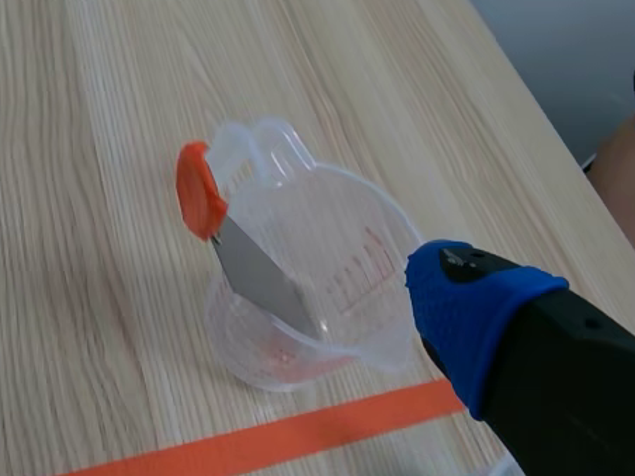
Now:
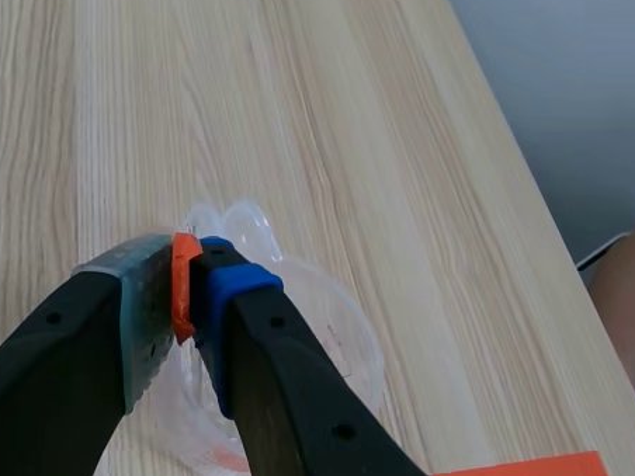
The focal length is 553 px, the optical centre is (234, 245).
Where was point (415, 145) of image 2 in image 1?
[410, 66]
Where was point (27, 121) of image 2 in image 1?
[32, 77]
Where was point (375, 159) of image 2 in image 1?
[375, 82]
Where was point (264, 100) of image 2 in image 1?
[259, 36]
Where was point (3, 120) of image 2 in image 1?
[8, 78]
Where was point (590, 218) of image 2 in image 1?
[576, 132]
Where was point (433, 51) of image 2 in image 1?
out of view
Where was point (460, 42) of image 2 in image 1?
out of view
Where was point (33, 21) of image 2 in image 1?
out of view
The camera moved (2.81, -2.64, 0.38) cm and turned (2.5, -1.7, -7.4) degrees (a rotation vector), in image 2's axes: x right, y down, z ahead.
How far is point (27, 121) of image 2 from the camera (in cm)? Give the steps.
In image 1: (32, 77)
Lens distortion: small
Corrected for the turn = (32, 77) rotated by (-2.5, 1.7, 7.4) degrees = (74, 82)
Parallax in x = 74 - 27 = 47 px
Pixels from centre = 74 - 234 = -160 px
Depth = (focal length · move right - pixels from centre · move ahead) / parallax = (553 · 2.81 - (-160) · 0.38) / 47 = (1553.93 - (-60.8)) / 47 = 1614.73 / 47 = 34.4 cm
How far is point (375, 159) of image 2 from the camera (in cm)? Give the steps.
In image 1: (375, 82)
Lens distortion: small
Corrected for the turn = (375, 82) rotated by (-2.5, 1.7, 7.4) degrees = (409, 127)
Parallax in x = 409 - 375 = 34 px
Pixels from centre = 409 - 234 = 175 px
Depth = (focal length · move right - pixels from centre · move ahead) / parallax = (553 · 2.81 - 175 · 0.38) / 34 = (1553.93 - 66.5) / 34 = 1487.43 / 34 = 43.7 cm
